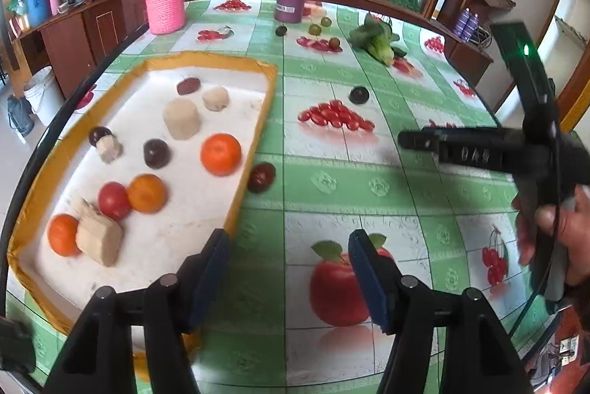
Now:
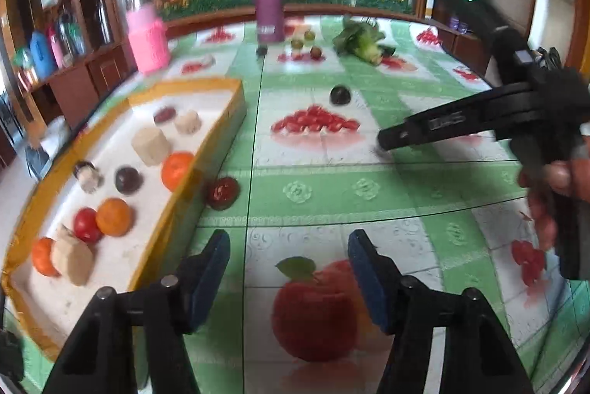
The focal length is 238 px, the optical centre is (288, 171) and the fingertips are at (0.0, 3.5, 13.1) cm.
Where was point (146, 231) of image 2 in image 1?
[182, 209]
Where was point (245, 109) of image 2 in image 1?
[273, 94]
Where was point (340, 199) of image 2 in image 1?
[359, 194]
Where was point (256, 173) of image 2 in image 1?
[287, 160]
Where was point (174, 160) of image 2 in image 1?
[217, 142]
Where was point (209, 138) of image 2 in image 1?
[256, 127]
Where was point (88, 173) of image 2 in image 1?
[110, 143]
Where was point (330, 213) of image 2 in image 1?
[351, 205]
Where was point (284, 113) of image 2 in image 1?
[309, 103]
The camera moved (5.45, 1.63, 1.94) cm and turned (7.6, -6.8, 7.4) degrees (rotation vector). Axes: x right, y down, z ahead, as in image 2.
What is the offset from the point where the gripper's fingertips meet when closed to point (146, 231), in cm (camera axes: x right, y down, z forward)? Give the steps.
In image 1: (182, 209)
Lens distortion: too large to triangulate
Depth by eye ≈ 16.1 cm
Right of the camera ≈ -11.3 cm
Down from the camera ≈ 4.7 cm
From the fingertips = (right, down, depth) − fingertips = (-11.3, 4.7, 16.1) − (0.0, 3.5, 13.1) = (-11.3, 1.2, 3.0) cm
Between the fingers? no
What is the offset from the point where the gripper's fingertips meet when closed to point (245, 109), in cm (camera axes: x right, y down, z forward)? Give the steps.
In image 1: (273, 94)
Lens distortion: small
Without the rotation = (273, 94) rotated by (-7.6, 6.8, -7.4) degrees = (294, 128)
Parallax in x = 294 − 245 = 49 px
Pixels from centre = 294 − 288 = 6 px
Depth = (focal length × move right − pixels from centre × move ahead) / parallax = (238 × 5.45 − 6 × 1.94) / 49 = (1297.1 − 11.64) / 49 = 1285.46 / 49 = 26.2 cm
Right of the camera ≈ -4.9 cm
Down from the camera ≈ -7.1 cm
From the fingertips = (right, down, depth) − fingertips = (-4.9, -7.1, 26.2) − (0.0, 3.5, 13.1) = (-4.9, -10.6, 13.1) cm
Between the fingers? no
